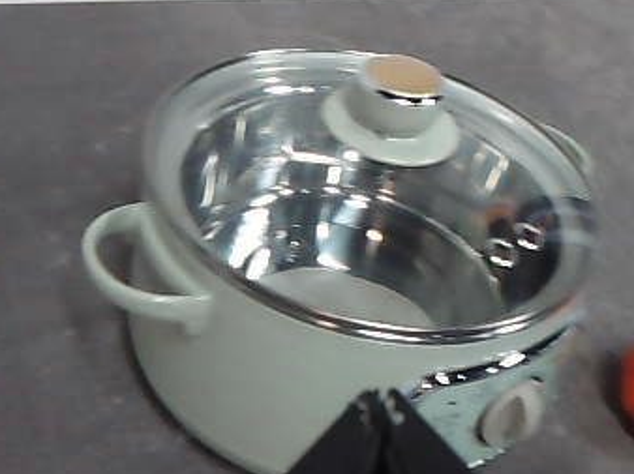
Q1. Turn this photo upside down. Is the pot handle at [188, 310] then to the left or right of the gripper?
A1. right

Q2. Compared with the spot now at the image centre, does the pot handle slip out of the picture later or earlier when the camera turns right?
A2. earlier

